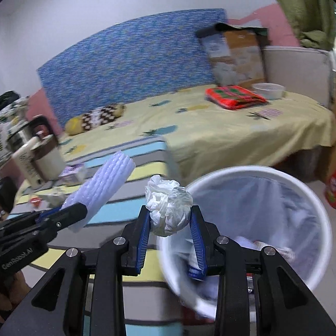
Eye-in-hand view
Prompt: how much farther is the part-filled bin at pixel <262, 211> compared to the crumpled wad at pixel <168, 207>
Use millimetres.
Response: 137 mm

Prompt: What's the distance to pixel <281, 248> from the camera position in millimetres?
Response: 203 mm

Prompt: Who is nearer to the camera, pixel <262, 183> or pixel <253, 59>?
Response: pixel <262, 183>

